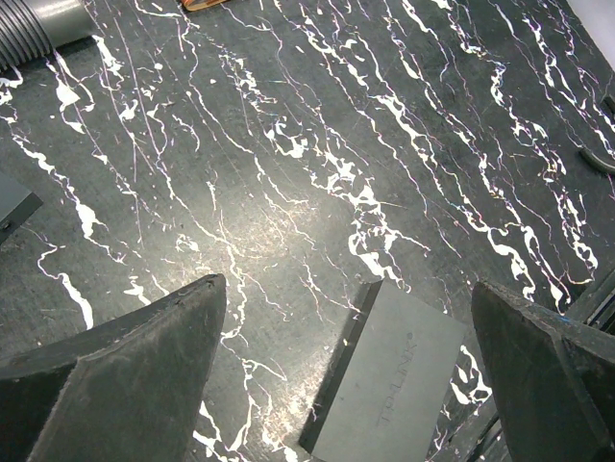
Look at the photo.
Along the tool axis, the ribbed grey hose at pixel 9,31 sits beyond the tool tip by 23.3 cm.
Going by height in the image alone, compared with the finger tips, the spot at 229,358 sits lower.
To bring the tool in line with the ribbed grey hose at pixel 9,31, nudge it left.
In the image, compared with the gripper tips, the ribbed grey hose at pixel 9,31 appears higher.
